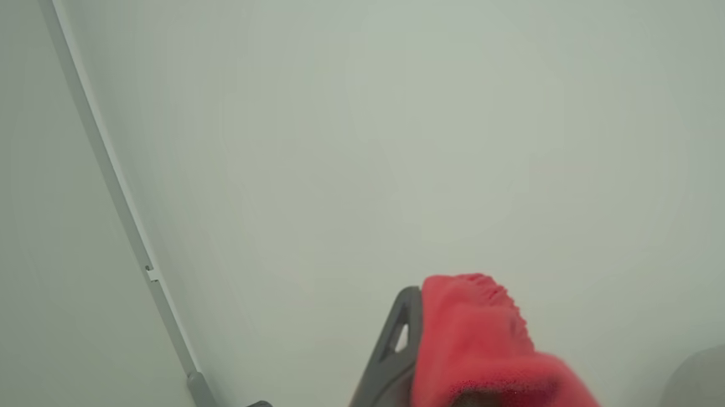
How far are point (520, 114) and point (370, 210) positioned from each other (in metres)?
0.284

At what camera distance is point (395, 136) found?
2.192 ft

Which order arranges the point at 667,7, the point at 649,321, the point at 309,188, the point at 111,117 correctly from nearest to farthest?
the point at 667,7
the point at 649,321
the point at 309,188
the point at 111,117

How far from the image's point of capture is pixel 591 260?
0.588 metres

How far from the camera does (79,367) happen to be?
0.765m

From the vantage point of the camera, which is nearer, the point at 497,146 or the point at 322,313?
the point at 497,146

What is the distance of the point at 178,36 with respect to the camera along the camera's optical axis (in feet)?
2.559

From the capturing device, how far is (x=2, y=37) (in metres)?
0.782

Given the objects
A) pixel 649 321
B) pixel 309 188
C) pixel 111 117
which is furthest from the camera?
pixel 111 117

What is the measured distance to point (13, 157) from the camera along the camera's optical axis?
2.487ft

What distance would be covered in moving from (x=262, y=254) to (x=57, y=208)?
0.354m

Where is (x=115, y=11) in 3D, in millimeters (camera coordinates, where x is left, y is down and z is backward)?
(428, -331, -819)

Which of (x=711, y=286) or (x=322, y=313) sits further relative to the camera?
(x=322, y=313)

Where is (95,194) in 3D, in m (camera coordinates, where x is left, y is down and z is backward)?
(0.505, -0.013, -0.861)

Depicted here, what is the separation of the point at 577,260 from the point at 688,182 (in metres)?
0.182

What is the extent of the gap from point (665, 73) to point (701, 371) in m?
0.370

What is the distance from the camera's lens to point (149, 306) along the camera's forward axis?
0.907 meters

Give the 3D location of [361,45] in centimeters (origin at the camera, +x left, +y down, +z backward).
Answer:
(0.1, -23.3, -65.8)

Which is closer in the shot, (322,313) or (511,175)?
(511,175)

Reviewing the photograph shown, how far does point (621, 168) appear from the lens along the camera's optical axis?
21.40 inches

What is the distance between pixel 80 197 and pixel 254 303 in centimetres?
36.7

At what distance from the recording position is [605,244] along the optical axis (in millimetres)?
575

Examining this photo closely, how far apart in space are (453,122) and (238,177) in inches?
16.05
